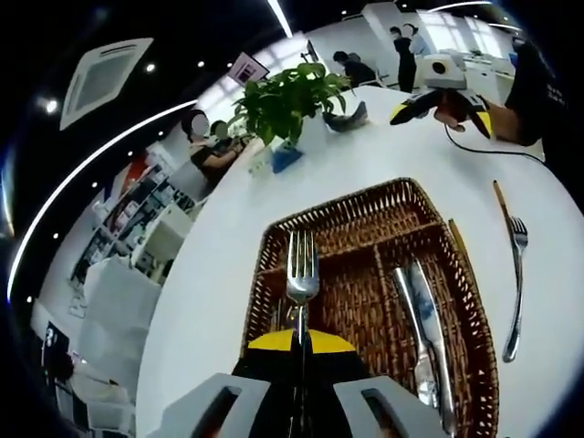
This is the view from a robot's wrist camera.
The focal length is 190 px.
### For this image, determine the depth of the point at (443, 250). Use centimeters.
17.9

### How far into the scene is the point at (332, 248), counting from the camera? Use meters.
0.283

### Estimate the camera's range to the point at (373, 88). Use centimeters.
98.3

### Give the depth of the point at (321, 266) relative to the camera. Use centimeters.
23.3

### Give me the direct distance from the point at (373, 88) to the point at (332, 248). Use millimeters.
1352

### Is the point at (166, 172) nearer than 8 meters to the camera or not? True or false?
true

